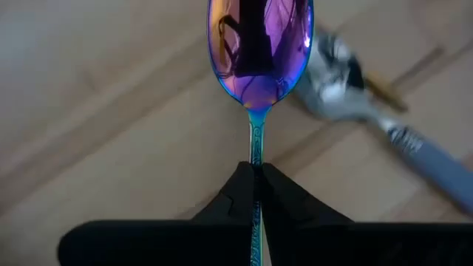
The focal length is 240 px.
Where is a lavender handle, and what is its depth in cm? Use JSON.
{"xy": [431, 159], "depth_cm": 12.0}
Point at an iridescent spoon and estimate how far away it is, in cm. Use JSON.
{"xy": [259, 29], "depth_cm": 8.9}
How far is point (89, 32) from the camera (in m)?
0.123
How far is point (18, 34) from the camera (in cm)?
12.3
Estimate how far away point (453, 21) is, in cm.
12.5
